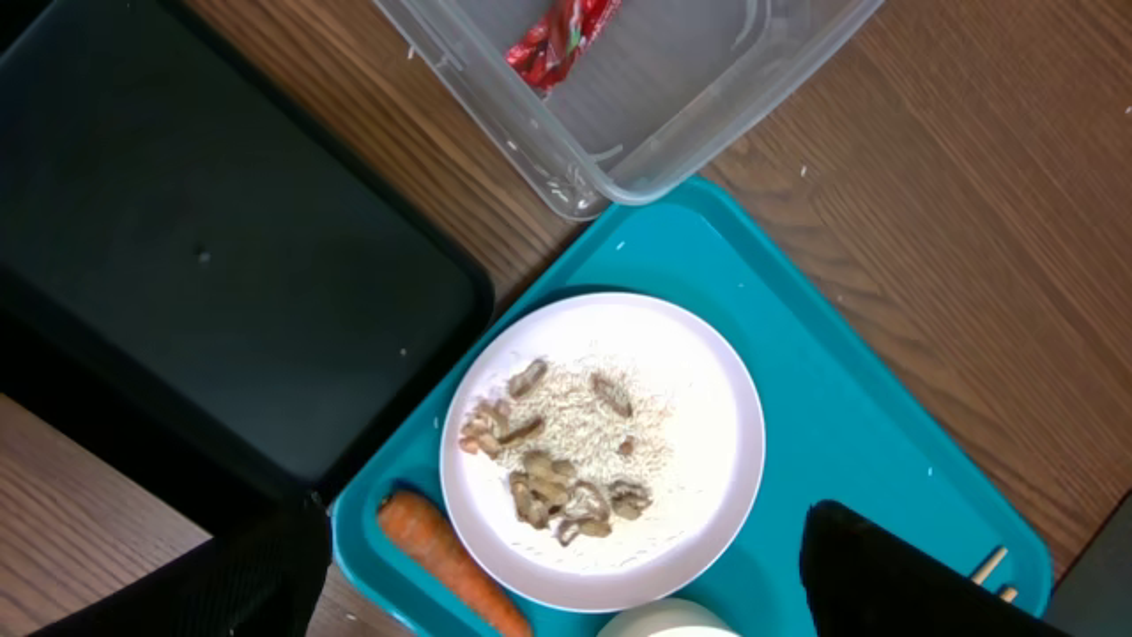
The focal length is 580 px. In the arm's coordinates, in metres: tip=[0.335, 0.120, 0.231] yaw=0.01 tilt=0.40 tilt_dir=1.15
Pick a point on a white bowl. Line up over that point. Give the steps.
White bowl: at (634, 328)
Where the gripper would land: (496, 342)
Offset right in the picture ≈ 0.079 m
Offset up in the picture ≈ 0.006 m
Picture right, in the arm's axes = (cos(yaw), sin(yaw)) = (cos(0.01), sin(0.01)) = (1.000, 0.010)
Picture up, in the arm's axes = (-sin(yaw), cos(yaw)) = (-0.010, 1.000)
Move = offset right × picture right + offset up × picture up = 0.079 × (1.000, 0.010) + 0.006 × (-0.010, 1.000) = (0.079, 0.007) m
Goal = tip + move = (0.335, 0.120) + (0.079, 0.007) = (0.414, 0.127) m
Length of the move = √(0.079² + 0.007²) = 0.079 m
Lined up already (within 0.02 m)? 0.079 ≥ 0.02, so no
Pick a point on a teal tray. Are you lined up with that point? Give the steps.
Teal tray: at (862, 452)
Where the gripper would land: (496, 342)
Offset right in the picture ≈ 0.235 m
Offset up in the picture ≈ -0.077 m
Picture right, in the arm's axes = (cos(yaw), sin(yaw)) = (cos(0.01), sin(0.01)) = (1.000, 0.010)
Picture up, in the arm's axes = (-sin(yaw), cos(yaw)) = (-0.010, 1.000)
Move = offset right × picture right + offset up × picture up = 0.235 × (1.000, 0.010) + (-0.077) × (-0.010, 1.000) = (0.236, -0.075) m
Goal = tip + move = (0.335, 0.120) + (0.236, -0.075) = (0.571, 0.045) m
Length of the move = √(0.236² + (-0.075)²) = 0.248 m
Lined up (within 0.02 m)? 0.248 ≥ 0.02, so no
